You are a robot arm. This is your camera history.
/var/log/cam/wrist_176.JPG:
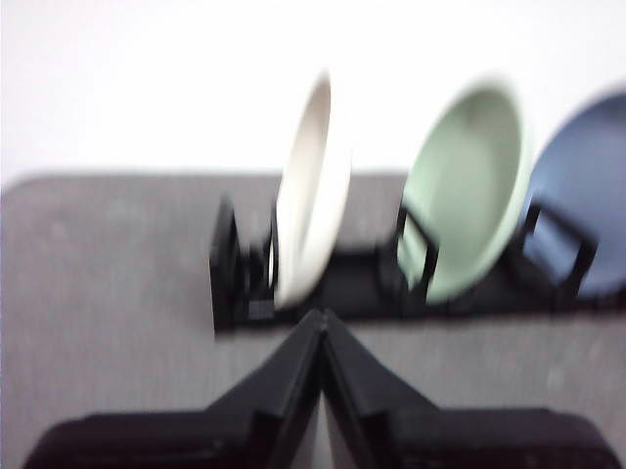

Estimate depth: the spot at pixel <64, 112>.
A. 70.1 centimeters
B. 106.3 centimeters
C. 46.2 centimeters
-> A
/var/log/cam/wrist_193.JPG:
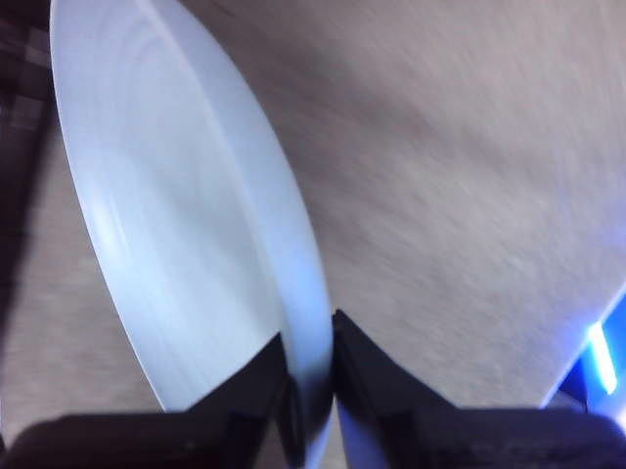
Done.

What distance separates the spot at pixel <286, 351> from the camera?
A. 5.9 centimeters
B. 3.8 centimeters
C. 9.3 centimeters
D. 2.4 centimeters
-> C
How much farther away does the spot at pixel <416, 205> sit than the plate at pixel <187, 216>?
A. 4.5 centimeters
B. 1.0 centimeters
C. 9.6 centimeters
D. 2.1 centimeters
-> A
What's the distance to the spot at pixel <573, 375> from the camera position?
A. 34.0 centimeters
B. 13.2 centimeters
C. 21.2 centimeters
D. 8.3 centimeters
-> C
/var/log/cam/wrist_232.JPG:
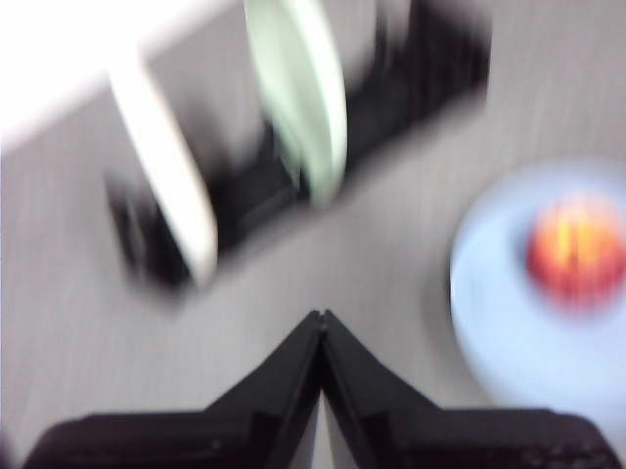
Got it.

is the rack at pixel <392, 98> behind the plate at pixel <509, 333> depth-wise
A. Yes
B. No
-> A
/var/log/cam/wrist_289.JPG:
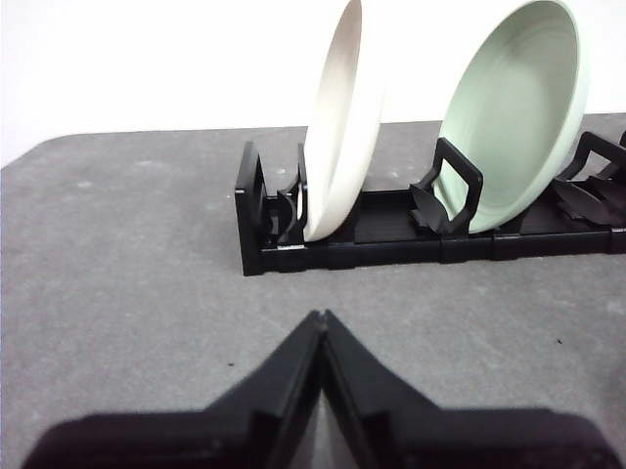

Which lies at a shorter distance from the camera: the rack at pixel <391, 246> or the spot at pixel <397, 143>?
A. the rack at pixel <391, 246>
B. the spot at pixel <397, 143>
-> A
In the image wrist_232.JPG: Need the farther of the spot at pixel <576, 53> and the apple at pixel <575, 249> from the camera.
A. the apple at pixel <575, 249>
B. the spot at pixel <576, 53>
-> B
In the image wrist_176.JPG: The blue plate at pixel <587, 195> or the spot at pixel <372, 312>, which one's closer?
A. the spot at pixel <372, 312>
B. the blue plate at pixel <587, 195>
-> A
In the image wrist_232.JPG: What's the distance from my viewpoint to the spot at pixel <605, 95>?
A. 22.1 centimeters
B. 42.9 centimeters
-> B
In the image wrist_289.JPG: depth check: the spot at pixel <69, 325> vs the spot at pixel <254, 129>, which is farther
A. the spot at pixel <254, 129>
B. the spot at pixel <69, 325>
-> A
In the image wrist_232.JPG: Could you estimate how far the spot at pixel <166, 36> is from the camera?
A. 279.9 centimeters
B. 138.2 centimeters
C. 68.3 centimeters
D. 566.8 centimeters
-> C
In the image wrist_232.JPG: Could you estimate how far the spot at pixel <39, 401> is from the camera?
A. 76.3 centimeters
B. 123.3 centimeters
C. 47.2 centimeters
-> C
